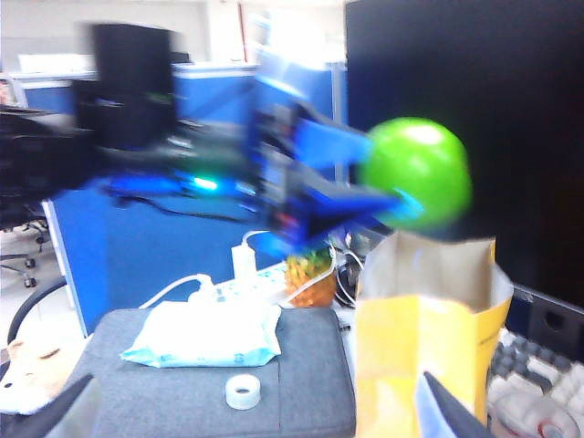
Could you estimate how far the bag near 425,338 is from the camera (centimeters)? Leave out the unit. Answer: 29.6
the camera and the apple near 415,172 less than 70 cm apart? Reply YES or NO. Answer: YES
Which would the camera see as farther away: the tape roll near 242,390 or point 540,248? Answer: tape roll near 242,390
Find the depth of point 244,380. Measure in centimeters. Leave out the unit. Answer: 58.3
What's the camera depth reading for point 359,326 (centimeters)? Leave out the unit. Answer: 31.4
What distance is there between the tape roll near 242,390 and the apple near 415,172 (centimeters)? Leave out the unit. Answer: 42.2
